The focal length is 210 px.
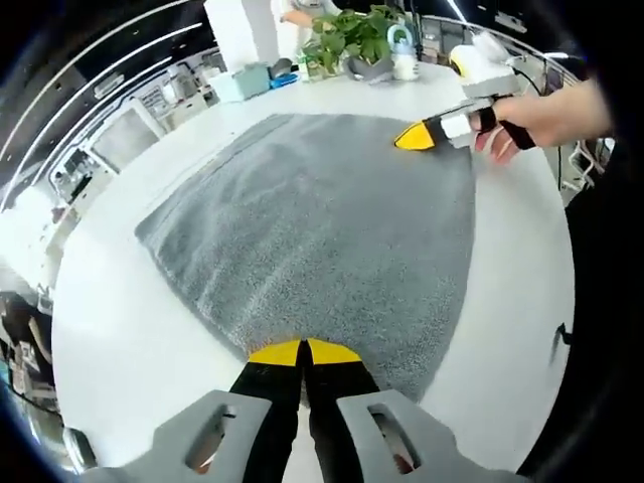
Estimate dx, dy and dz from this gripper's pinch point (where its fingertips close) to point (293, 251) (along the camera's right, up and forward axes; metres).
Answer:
(-0.011, 0.046, 0.028)

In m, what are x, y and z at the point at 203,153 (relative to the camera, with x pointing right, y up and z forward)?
(-0.212, 0.178, 0.353)

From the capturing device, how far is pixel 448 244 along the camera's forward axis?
13.5cm

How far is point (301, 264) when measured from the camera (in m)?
0.14

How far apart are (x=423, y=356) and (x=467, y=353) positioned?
31 millimetres

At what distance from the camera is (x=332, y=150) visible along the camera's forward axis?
0.23 m

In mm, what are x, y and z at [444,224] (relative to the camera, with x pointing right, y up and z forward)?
(104, 15, 145)

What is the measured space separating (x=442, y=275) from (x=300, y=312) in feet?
0.31

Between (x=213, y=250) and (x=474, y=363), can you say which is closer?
(x=474, y=363)

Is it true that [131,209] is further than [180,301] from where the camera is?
Yes

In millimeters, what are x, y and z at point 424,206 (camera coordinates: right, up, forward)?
(94, 31, 159)

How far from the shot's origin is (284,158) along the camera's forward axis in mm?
238

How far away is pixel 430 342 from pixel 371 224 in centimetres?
9.3

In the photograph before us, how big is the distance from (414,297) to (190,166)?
39.9 centimetres

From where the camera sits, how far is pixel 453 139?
17.2 cm

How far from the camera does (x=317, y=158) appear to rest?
0.739 feet

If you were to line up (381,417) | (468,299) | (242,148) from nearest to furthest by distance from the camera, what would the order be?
(381,417)
(468,299)
(242,148)

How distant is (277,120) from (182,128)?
0.58m

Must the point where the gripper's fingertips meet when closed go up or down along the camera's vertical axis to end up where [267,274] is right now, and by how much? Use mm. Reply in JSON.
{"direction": "up", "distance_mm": 30}

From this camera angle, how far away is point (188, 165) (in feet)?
1.11

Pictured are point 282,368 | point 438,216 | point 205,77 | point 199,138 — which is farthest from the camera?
point 205,77

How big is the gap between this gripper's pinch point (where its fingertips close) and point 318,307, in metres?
0.01

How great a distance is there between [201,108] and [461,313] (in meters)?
2.79

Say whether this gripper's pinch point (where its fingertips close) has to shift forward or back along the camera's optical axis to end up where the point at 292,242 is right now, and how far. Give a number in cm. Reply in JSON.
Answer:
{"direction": "forward", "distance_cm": 3.3}

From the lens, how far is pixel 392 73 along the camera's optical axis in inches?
17.20

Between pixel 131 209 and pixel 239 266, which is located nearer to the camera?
pixel 239 266

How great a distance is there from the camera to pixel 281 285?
138 mm
